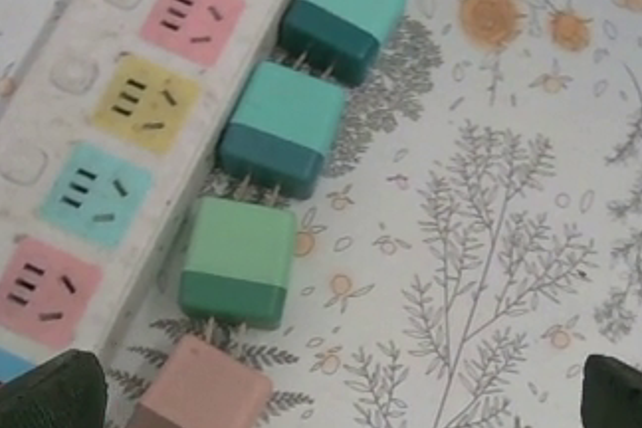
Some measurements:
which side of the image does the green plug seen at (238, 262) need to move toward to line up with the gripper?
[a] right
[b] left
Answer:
a
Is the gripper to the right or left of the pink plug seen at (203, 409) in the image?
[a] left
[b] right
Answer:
b
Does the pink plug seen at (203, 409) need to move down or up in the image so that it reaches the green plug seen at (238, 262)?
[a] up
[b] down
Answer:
a
